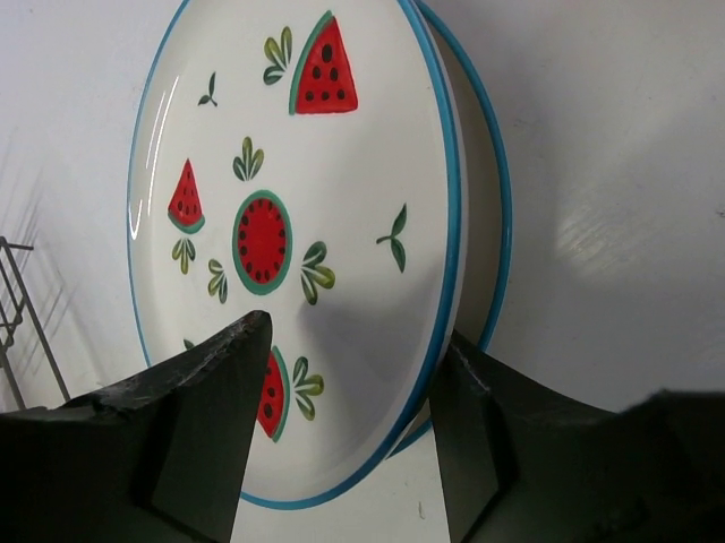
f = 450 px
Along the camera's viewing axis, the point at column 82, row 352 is 34 centimetres out.
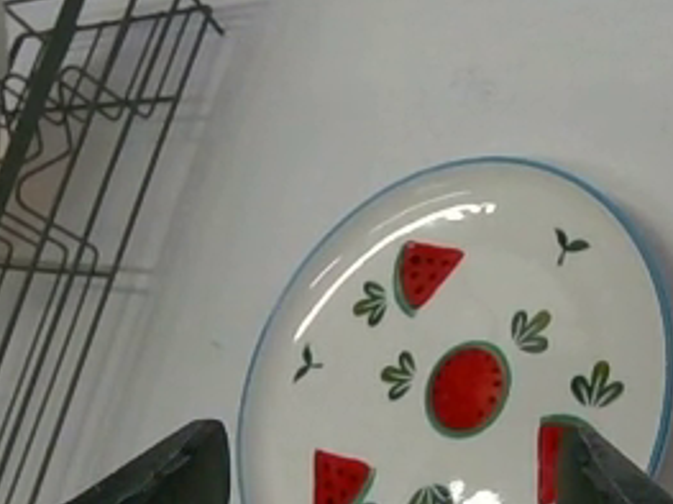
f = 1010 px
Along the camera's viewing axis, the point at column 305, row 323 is 47 centimetres out.
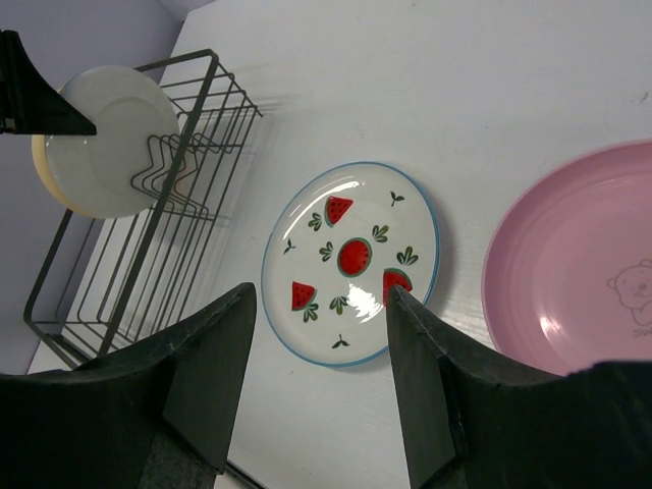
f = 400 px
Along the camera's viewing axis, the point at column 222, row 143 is 61 centimetres out.
